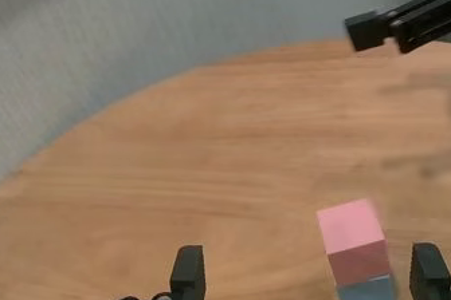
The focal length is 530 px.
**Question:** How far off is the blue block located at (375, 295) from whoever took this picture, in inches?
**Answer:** I'd say 11.3 inches.

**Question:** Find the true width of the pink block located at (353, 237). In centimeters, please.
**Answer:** Something like 3.0 centimeters.

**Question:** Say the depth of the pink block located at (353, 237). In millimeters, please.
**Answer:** Maybe 266 millimeters.

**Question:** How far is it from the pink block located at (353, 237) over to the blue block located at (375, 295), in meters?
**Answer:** Best guess: 0.044 meters.

